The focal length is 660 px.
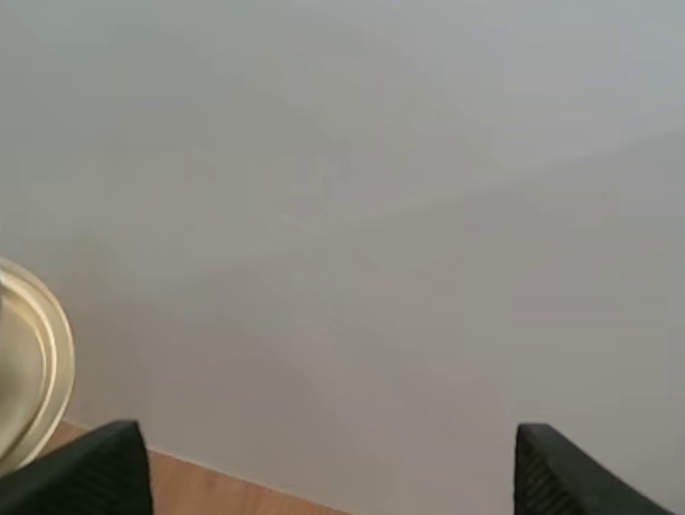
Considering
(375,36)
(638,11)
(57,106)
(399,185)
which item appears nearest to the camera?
(638,11)

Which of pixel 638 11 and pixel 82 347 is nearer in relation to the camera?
pixel 638 11

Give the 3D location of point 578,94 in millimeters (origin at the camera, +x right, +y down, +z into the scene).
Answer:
(135, -93, 368)

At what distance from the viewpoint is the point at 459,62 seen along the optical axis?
0.376m

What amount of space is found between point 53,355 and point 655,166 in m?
0.371

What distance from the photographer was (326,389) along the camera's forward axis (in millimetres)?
525

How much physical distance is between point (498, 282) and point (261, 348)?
193 mm

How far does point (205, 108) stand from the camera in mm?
429

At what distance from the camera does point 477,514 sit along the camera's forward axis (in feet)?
1.834

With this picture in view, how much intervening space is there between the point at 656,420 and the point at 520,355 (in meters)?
0.116

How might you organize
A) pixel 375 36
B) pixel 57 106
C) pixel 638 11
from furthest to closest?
pixel 57 106
pixel 375 36
pixel 638 11

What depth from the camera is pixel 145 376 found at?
56.5 cm

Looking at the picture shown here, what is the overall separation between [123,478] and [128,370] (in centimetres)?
48.0

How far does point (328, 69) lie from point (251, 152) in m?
0.078

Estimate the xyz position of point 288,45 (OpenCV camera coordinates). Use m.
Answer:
(-0.031, -0.125, 0.395)

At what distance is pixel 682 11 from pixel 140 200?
1.186 feet

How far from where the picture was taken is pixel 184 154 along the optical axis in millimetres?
449

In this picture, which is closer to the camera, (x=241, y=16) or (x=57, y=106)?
(x=241, y=16)

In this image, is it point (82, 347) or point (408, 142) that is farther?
point (82, 347)

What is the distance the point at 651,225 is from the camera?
396mm

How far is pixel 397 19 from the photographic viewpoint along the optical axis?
373 mm

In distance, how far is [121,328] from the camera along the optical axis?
542 millimetres

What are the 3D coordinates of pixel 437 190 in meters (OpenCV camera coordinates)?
(0.061, -0.043, 0.419)
